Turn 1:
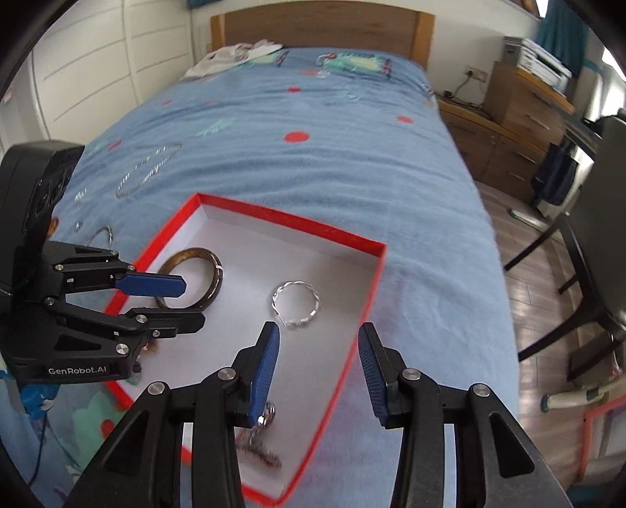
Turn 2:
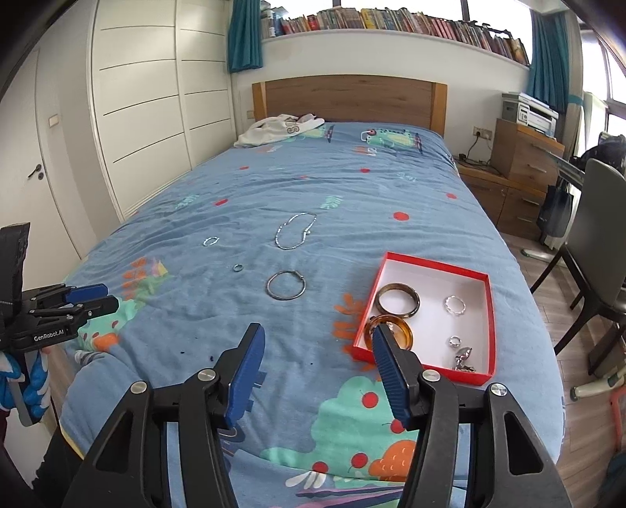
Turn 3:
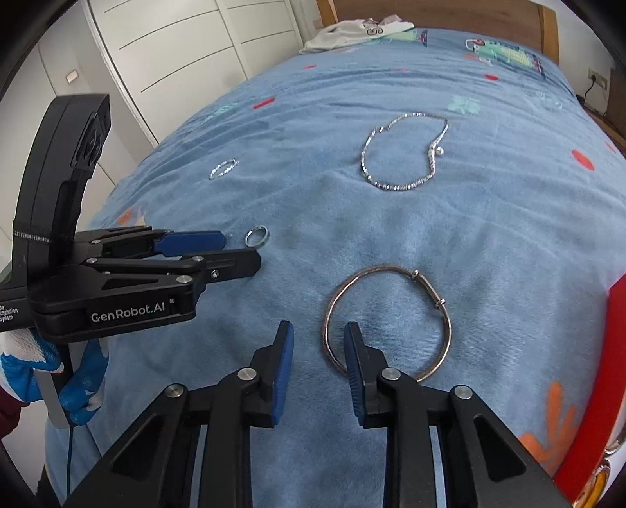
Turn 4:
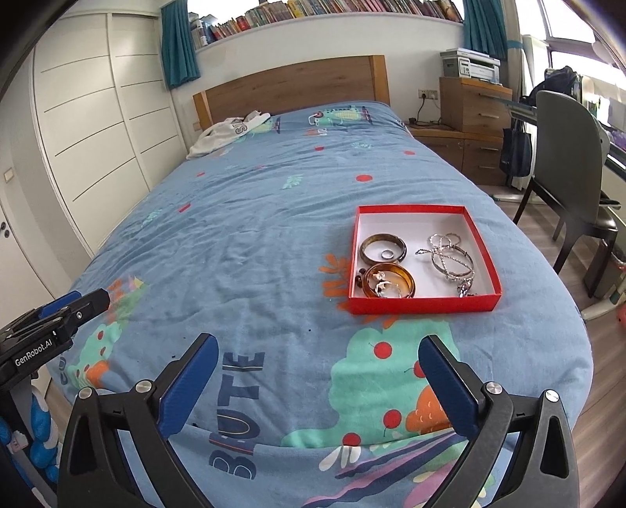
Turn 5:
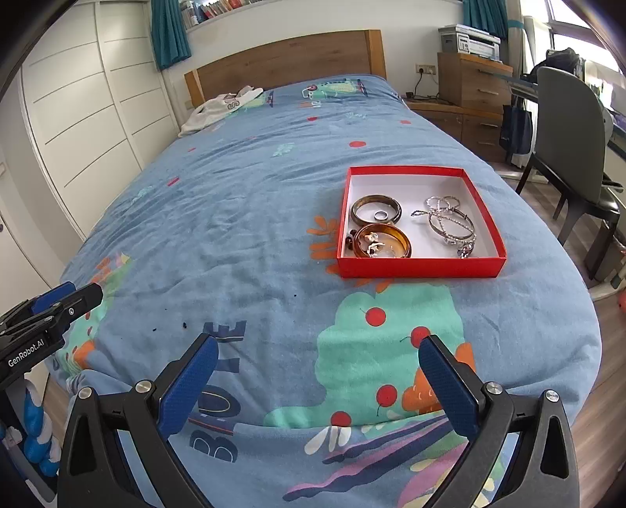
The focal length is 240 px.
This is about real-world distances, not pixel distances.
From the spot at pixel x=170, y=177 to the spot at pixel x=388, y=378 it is 0.82 m.
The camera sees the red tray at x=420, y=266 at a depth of 0.24 m.
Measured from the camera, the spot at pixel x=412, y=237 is 0.31 m away.
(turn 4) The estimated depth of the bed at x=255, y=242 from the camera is 0.45 m.
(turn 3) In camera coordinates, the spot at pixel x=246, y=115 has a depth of 0.35 m.
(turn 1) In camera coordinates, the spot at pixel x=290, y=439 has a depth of 0.13 m.
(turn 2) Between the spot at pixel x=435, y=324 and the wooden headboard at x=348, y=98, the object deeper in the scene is the wooden headboard at x=348, y=98.
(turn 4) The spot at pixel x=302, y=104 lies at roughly 1.54 m from the camera.
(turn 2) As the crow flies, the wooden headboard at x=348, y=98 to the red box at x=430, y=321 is 1.79 m.
